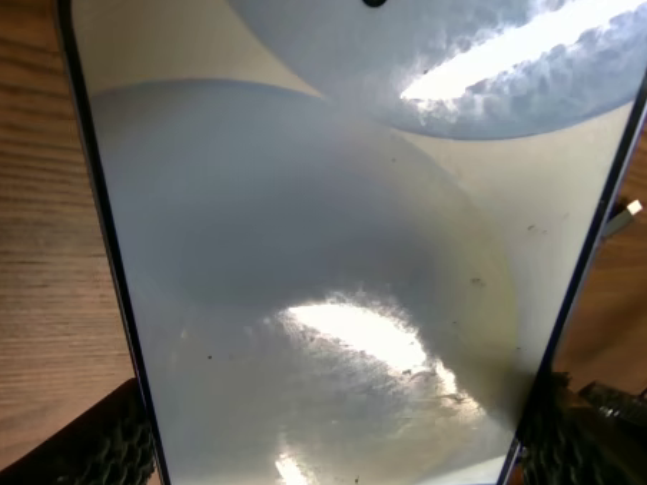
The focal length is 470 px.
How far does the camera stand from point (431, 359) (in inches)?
3.17

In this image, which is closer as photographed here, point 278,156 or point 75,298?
point 278,156

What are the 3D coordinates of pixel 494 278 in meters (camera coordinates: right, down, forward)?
(0.027, 0.006, 0.073)

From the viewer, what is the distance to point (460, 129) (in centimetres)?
6.2

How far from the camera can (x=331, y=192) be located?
67mm

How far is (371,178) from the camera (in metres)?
0.07

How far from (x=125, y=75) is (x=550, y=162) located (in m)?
0.06

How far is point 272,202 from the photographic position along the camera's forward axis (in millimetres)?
68

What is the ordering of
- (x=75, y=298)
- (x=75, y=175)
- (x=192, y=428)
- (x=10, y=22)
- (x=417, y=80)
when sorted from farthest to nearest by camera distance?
(x=75, y=298) > (x=75, y=175) > (x=10, y=22) > (x=192, y=428) > (x=417, y=80)

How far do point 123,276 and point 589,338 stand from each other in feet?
1.17

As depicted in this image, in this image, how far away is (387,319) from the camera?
0.252 ft

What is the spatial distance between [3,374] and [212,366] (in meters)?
0.15

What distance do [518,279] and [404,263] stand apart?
0.061 feet

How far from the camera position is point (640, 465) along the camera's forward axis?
67mm

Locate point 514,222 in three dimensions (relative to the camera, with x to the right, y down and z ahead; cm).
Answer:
(2.8, -0.3, 6.9)

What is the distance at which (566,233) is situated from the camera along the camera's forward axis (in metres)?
0.07

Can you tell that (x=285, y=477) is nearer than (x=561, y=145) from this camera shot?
No

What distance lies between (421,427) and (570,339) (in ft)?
0.96

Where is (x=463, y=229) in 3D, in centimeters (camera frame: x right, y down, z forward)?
(2.1, -0.2, 6.9)

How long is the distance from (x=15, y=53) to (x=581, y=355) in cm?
38.8

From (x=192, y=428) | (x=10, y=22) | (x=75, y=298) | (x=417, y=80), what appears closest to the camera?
(x=417, y=80)

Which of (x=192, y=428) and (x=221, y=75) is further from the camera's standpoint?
(x=192, y=428)

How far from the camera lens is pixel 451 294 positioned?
0.07 meters
